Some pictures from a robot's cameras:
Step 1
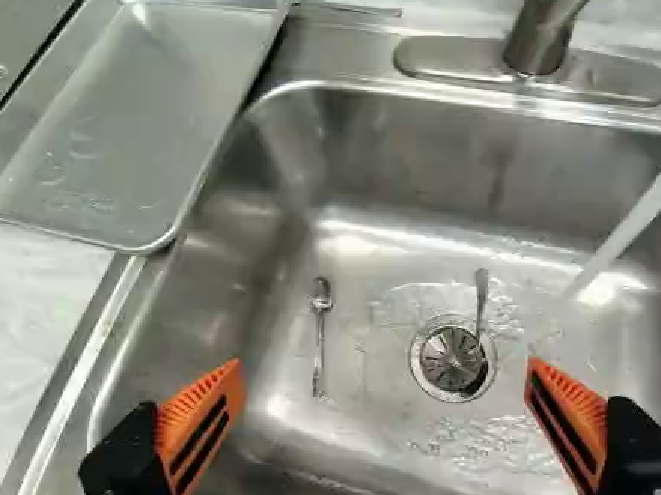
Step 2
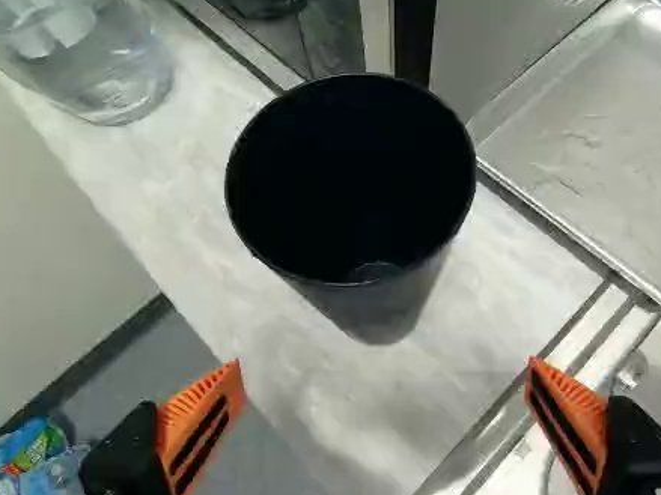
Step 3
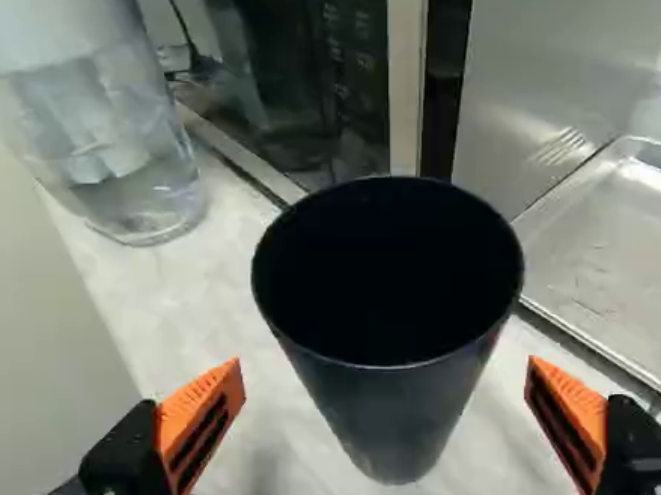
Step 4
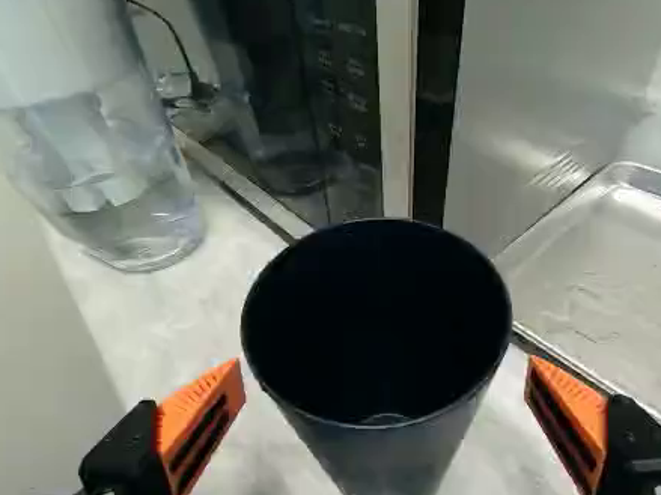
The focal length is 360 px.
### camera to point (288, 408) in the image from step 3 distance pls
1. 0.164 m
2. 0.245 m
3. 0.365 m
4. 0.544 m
2. 0.245 m

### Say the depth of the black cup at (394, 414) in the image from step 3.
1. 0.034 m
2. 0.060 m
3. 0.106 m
3. 0.106 m

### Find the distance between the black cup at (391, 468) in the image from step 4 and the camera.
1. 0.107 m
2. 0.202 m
1. 0.107 m

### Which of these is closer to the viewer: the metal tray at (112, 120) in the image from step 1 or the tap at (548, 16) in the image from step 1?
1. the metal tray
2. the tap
2. the tap

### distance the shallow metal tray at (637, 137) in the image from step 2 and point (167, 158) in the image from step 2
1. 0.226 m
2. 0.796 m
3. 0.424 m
3. 0.424 m

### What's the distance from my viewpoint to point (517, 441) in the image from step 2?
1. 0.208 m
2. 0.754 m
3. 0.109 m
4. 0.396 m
1. 0.208 m

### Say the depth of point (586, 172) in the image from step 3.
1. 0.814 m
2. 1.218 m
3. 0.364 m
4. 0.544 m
3. 0.364 m

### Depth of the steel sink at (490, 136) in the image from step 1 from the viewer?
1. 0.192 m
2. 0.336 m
2. 0.336 m

